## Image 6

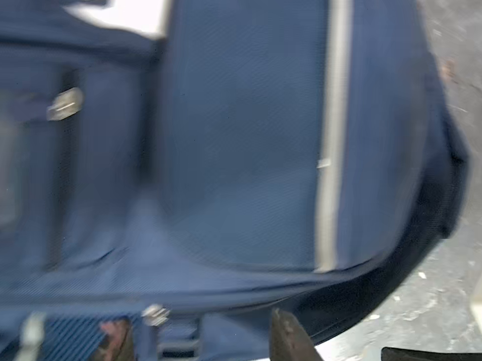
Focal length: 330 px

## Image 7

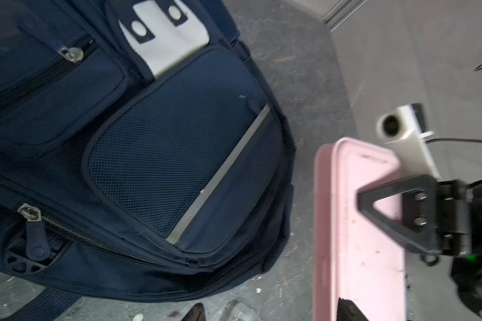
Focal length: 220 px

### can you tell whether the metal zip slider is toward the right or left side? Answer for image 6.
left

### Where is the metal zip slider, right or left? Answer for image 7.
left

